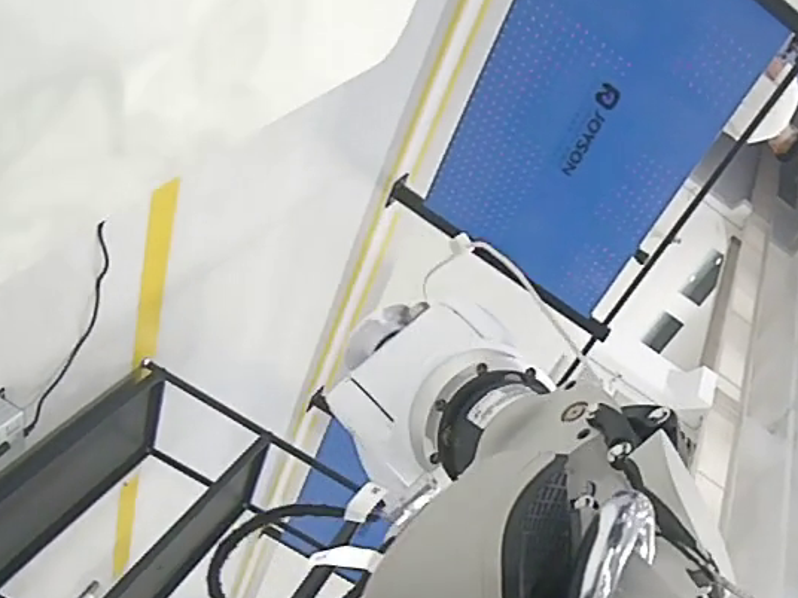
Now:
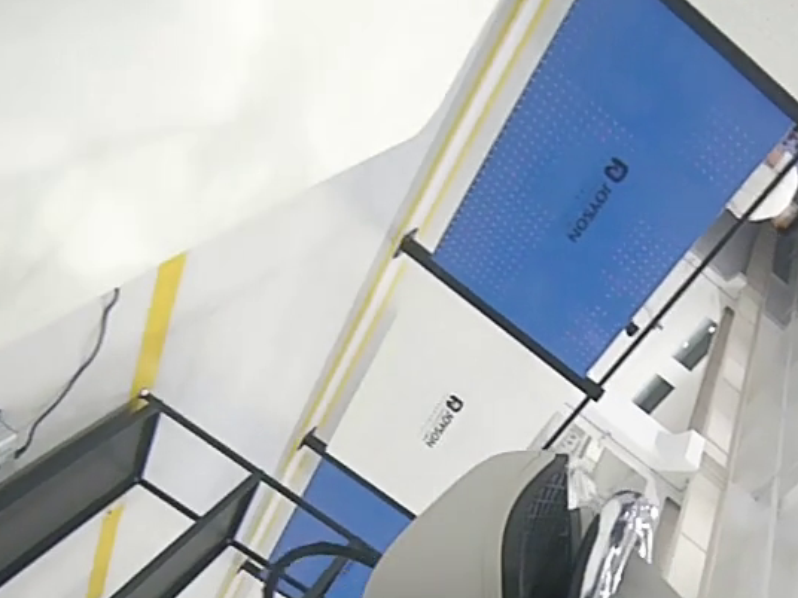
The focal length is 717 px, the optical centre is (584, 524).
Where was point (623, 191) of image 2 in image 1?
[616, 118]
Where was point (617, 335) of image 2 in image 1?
[619, 272]
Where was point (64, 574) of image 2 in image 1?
[88, 548]
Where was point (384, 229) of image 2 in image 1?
[374, 177]
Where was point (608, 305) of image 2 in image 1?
[608, 241]
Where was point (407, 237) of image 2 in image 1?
[398, 183]
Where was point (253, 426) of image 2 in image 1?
[260, 388]
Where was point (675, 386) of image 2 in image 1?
[683, 322]
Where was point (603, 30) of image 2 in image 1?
out of view
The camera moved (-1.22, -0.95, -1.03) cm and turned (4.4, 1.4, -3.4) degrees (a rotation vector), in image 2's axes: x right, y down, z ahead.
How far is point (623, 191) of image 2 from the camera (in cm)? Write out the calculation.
Match in image 1: (616, 118)
Lens distortion: small
Without the rotation = (616, 118) rotated by (-4.4, -1.4, 3.4) degrees = (619, 190)
Shift in x = 619 − 623 = -4 px, too small to triangulate
Depth by eye ≈ 314.2 cm
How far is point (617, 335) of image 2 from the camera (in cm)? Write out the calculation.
Match in image 1: (619, 272)
Lens distortion: small
Without the rotation = (619, 272) rotated by (-4.4, -1.4, 3.4) degrees = (614, 334)
Shift in x = 614 − 617 = -3 px, too small to triangulate
Depth by eye ≈ 357.7 cm
